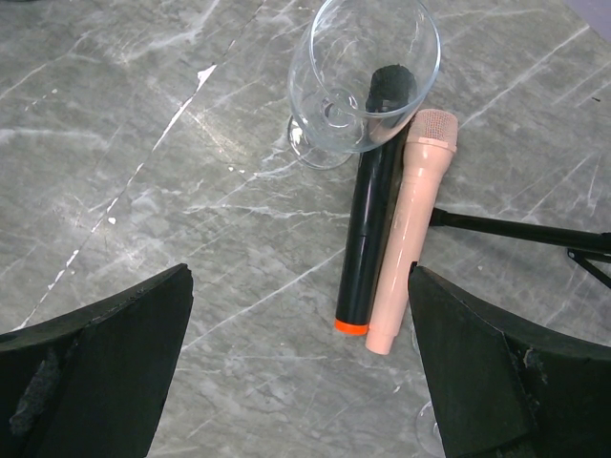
<question>Should you shift left or right to be lined up with the black tube near 579,240?</question>
<answer>right</answer>
<question>How far does the arm still need to advance before the fingertips are even with the black tube near 579,240, in millimetres? Number only.</question>
<answer>77</answer>
